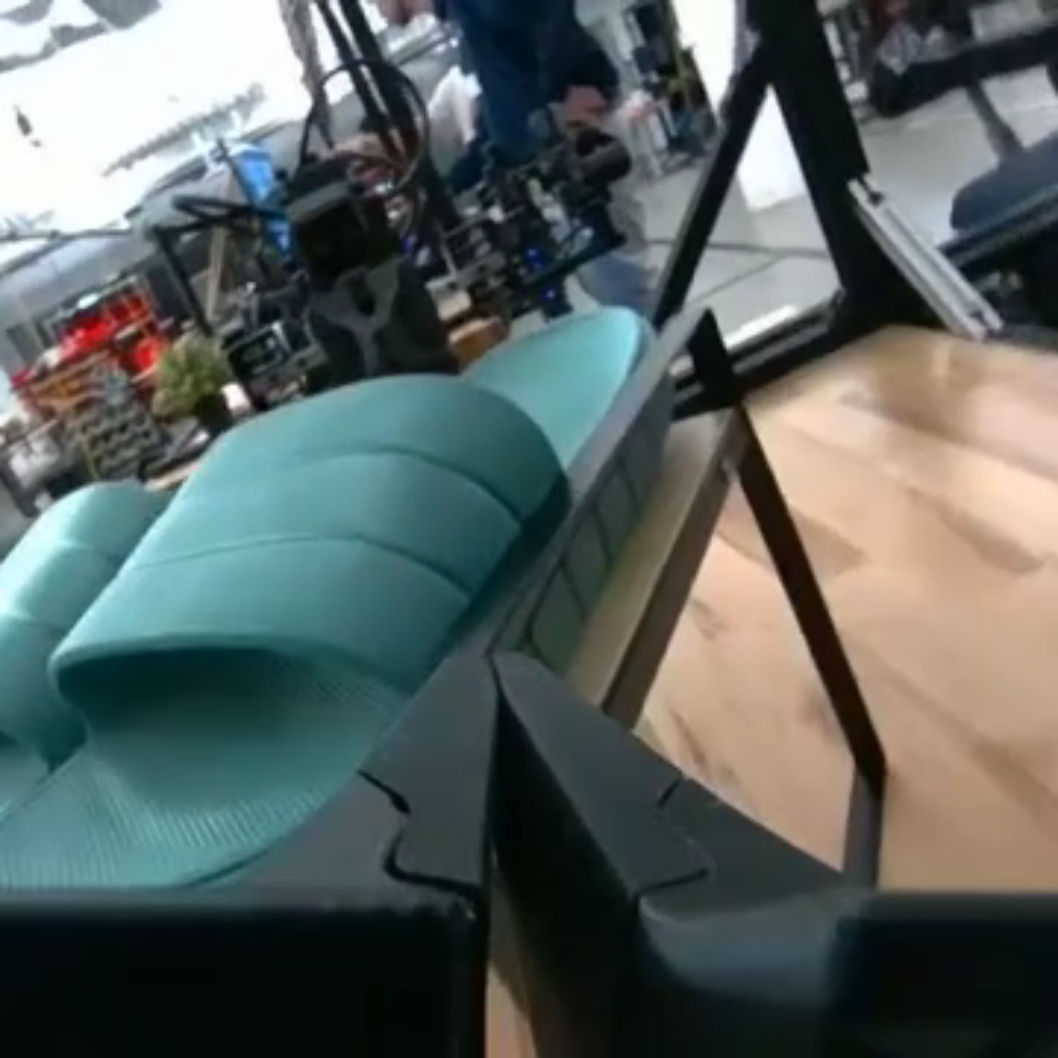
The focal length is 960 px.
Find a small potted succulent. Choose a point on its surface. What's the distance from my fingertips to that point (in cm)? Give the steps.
Where the fingertips would meet: at (506, 703), depth: about 11.0 cm
Small potted succulent: at (192, 365), depth: about 204.9 cm
Forward = object depth - fingertip depth = 204.9 - 11.0 = 193.9 cm
Right of the fingertips: about -49.6 cm
Down from the fingertips: about -38.8 cm
Total distance = sqrt(forward^2 + right^2 + down^2) = sqrt(193.9^2 + (-49.6)^2 + (-38.8)^2) = 203.9 cm
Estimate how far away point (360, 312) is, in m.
0.567
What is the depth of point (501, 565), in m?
0.175
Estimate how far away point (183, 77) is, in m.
4.491
